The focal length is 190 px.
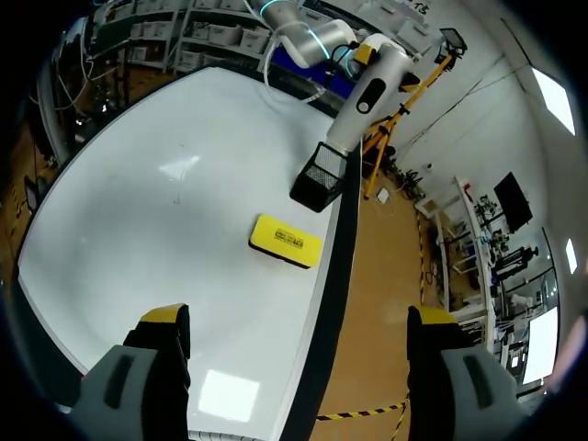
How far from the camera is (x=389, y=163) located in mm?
2209

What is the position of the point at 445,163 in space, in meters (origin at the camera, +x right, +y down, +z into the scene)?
(2.106, -0.887, 2.101)

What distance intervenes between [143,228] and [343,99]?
6.077 ft

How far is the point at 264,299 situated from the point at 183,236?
5.89 inches

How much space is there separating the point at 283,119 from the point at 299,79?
6.095 ft

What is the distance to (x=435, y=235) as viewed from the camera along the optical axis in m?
2.16

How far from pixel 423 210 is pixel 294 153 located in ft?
8.18

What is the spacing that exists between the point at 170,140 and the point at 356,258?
1.39 metres

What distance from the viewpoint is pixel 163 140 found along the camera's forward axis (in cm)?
29.4

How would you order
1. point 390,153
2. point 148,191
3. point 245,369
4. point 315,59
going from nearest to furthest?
point 245,369
point 148,191
point 315,59
point 390,153

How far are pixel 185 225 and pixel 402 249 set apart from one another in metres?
1.93

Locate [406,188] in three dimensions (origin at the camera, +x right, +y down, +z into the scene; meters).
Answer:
(1.493, -0.498, 2.361)

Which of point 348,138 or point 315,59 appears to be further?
point 315,59

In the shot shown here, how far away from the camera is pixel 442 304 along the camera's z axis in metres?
1.70

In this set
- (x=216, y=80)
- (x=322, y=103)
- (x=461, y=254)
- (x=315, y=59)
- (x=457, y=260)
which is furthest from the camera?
(x=461, y=254)

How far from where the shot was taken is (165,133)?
303 mm

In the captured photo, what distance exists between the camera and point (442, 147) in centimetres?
195.1

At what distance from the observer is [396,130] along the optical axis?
203.5cm

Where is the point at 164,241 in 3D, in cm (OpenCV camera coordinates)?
(-19.3, 2.4, 23.1)

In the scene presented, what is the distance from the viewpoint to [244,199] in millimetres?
321

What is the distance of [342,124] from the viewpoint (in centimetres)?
24.1
